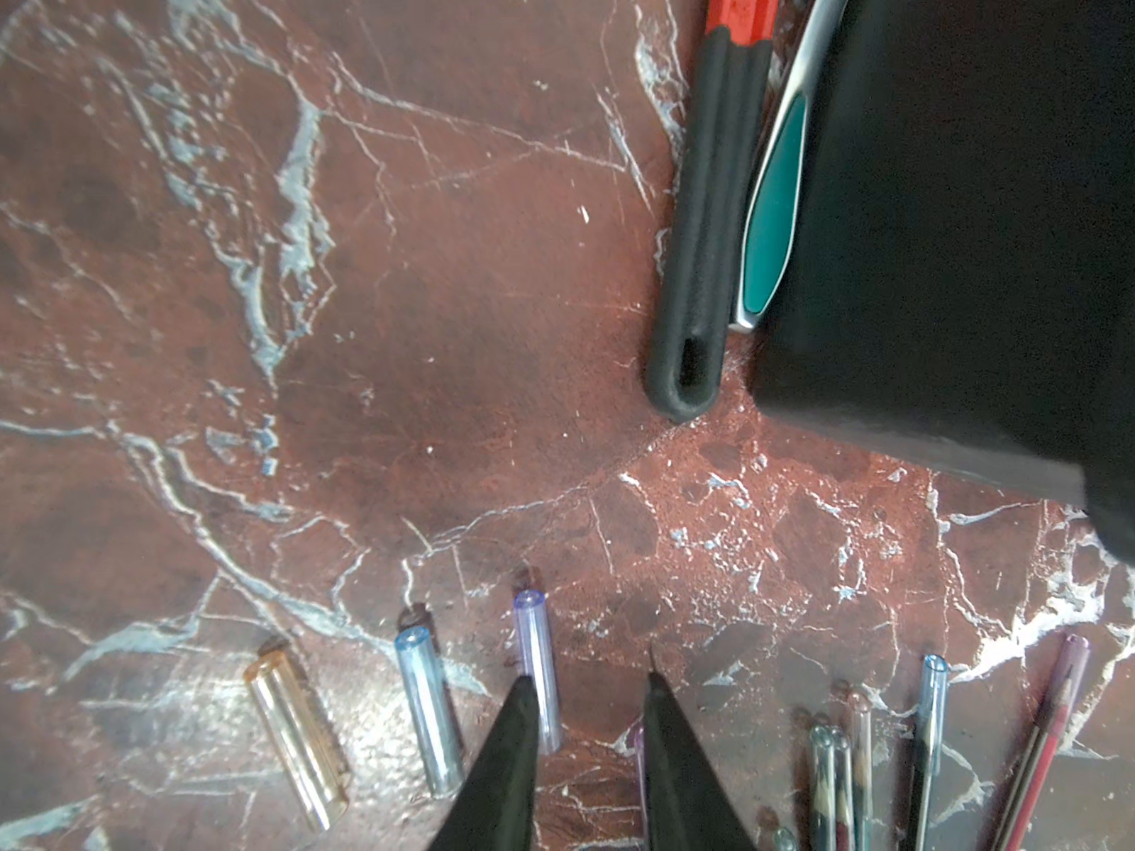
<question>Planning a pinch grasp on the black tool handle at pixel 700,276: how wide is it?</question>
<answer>2.1 cm</answer>
